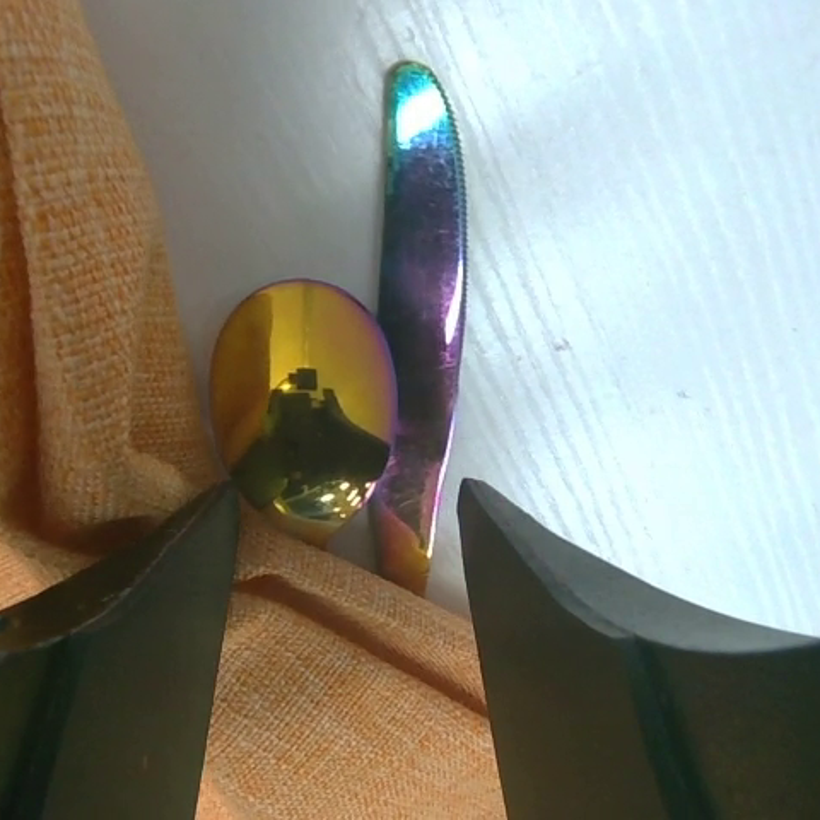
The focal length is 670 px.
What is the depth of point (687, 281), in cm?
14.5
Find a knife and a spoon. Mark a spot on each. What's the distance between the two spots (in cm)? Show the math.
Knife: pixel (422, 257), depth ≈ 13.7 cm
Spoon: pixel (303, 419), depth ≈ 14.1 cm
Offset across the image ≈ 4.2 cm
Depth offset = 14.1 - 13.7 = 0.4 cm
Total distance = √(offset across the image² + depth offset²) = √(4.2² + 0.4²) = 4.2 cm
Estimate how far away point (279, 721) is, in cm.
17.4
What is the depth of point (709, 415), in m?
0.163
